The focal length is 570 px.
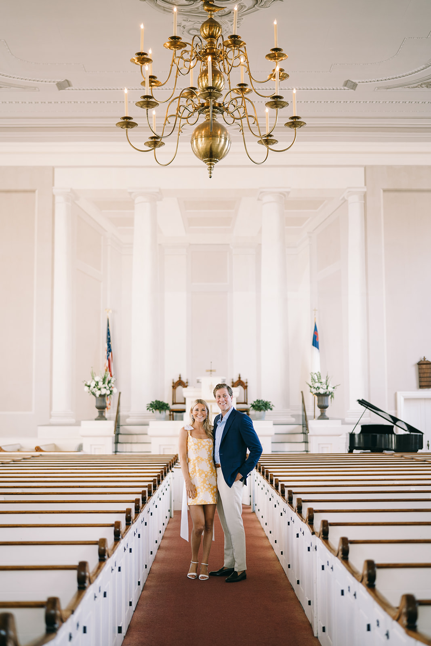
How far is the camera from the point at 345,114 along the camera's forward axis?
37.3 feet

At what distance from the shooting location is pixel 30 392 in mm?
12195

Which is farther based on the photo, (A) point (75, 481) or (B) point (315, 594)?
(A) point (75, 481)

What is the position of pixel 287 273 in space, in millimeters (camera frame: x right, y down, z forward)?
(2208, -1507, 17484)

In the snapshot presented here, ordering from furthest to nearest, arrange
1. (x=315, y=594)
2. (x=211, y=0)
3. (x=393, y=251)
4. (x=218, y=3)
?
(x=393, y=251) > (x=218, y=3) > (x=211, y=0) > (x=315, y=594)

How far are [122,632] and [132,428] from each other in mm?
8693

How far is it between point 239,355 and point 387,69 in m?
8.98

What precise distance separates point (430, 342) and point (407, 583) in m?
10.5

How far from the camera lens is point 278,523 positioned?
515 cm

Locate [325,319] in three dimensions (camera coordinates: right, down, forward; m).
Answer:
(2.92, -0.09, 15.06)

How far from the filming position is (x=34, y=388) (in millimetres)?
12219

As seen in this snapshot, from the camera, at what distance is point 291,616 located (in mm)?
3740

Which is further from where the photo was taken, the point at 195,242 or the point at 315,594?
the point at 195,242

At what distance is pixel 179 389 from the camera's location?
16.4 meters

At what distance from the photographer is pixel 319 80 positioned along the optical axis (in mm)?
10125

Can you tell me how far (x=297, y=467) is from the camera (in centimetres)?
645

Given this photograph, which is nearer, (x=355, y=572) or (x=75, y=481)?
(x=355, y=572)

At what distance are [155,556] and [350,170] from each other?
981 centimetres

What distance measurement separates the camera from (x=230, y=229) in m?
16.9

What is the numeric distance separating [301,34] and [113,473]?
701 cm

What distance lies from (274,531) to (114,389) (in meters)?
6.61

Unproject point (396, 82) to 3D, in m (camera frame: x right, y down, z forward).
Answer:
(3.26, -4.32, 10.24)

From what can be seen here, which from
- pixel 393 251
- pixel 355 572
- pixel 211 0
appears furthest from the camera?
pixel 393 251
